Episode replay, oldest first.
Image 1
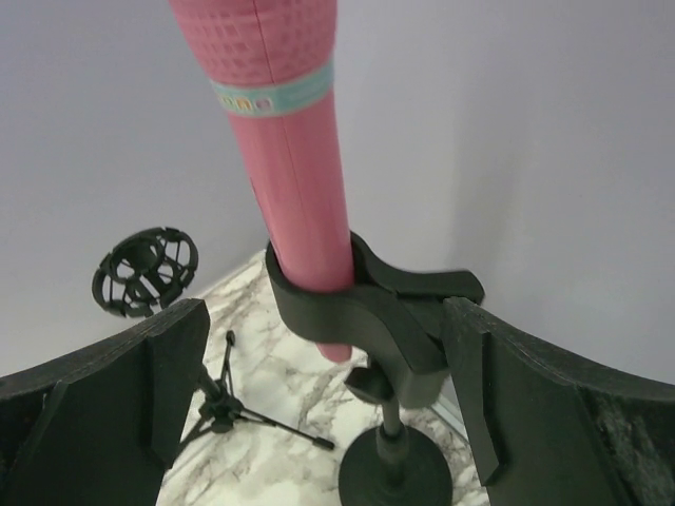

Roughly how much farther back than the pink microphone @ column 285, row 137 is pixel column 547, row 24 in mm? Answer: About 61 millimetres.
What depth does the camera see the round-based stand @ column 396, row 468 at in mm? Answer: 332 millimetres.
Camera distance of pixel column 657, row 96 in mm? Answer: Roughly 167 millimetres from the viewpoint.
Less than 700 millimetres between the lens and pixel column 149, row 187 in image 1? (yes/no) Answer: Yes.
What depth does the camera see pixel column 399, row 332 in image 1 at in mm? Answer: 162 millimetres from the camera.
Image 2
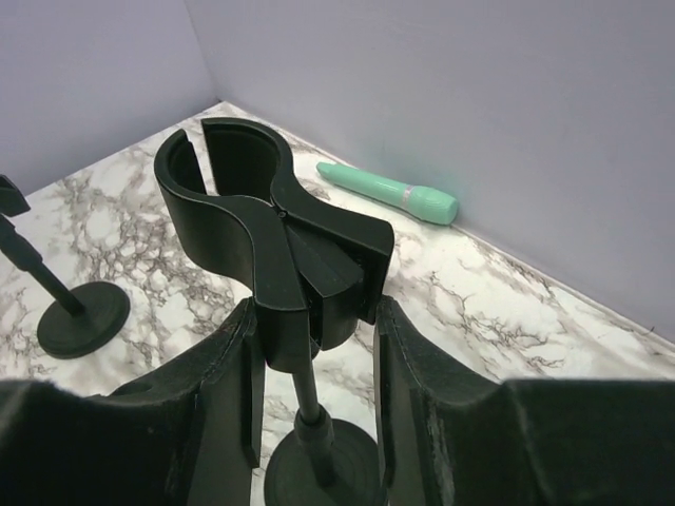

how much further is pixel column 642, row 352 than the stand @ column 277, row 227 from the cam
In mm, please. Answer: 287 millimetres more distance.
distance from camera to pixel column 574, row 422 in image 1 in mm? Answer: Roughly 66 millimetres.
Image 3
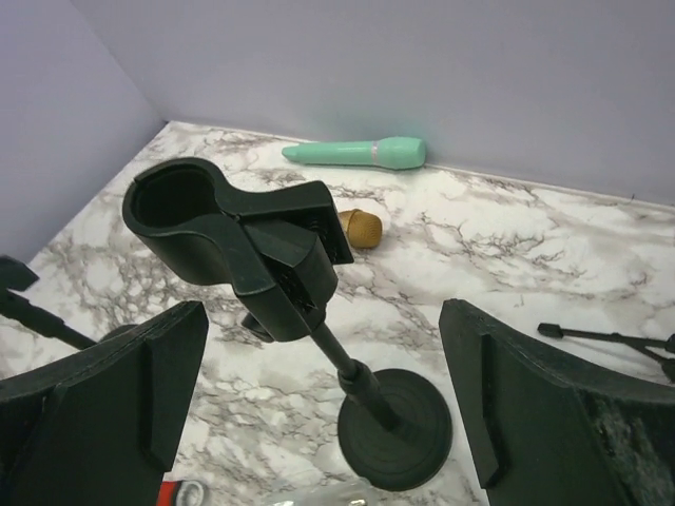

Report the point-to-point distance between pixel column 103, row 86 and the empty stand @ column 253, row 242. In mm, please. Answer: Close to 875 millimetres.
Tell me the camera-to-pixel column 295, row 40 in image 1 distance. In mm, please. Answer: About 103 millimetres from the camera.
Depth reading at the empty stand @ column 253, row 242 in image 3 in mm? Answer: Close to 147 millimetres.
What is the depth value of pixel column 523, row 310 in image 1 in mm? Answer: The camera is 305 millimetres from pixel column 523, row 310 in image 1.
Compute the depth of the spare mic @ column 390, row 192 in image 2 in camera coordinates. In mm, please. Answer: It's about 584 millimetres away.
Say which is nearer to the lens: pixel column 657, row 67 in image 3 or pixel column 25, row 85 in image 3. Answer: Pixel column 657, row 67 in image 3 is in front.
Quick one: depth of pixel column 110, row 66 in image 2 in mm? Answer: Close to 770 millimetres.
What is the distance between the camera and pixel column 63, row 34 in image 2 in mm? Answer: It's about 702 millimetres away.
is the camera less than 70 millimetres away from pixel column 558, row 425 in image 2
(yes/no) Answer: Yes.
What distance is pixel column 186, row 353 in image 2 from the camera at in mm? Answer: I'd say 93 millimetres.
